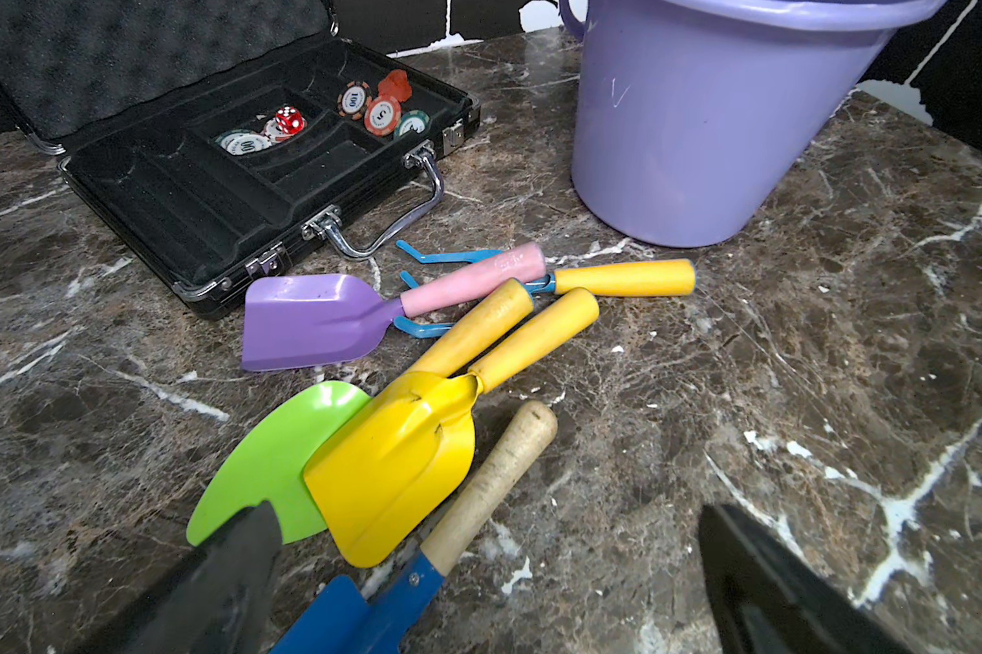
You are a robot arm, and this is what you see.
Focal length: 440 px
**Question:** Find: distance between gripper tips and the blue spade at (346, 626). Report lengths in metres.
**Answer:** Around 0.151 metres

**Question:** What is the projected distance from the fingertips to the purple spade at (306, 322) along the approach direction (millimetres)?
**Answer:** Around 181 millimetres

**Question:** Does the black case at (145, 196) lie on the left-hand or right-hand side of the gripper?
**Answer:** Left

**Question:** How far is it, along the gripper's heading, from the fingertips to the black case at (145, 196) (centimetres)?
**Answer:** Around 28.3 centimetres

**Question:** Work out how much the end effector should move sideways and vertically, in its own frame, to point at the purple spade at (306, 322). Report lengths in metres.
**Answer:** Left 0.118 metres, down 0.066 metres

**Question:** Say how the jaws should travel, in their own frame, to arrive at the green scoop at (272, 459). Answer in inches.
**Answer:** Left 4.5 inches, down 3.8 inches, forward 4.1 inches

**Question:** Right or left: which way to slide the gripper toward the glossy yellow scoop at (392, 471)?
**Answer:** Left

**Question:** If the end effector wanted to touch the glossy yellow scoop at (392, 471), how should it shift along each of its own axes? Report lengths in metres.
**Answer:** Left 0.047 metres, down 0.094 metres, forward 0.093 metres

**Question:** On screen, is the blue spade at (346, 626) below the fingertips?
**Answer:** Yes

